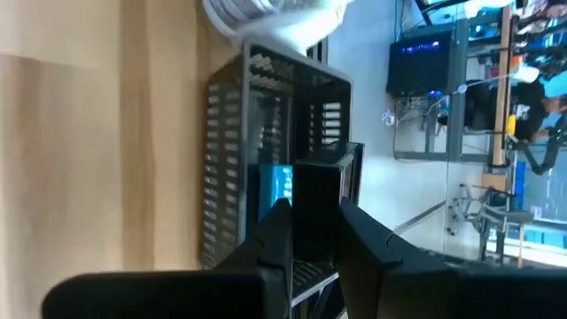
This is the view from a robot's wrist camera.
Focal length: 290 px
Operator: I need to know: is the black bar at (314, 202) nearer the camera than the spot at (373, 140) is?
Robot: yes
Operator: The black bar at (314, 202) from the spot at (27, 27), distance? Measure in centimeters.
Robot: 13.8
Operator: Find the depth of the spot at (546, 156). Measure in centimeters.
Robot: 302.7
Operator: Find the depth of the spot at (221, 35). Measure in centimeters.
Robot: 18.9
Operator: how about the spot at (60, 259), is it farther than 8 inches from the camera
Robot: no
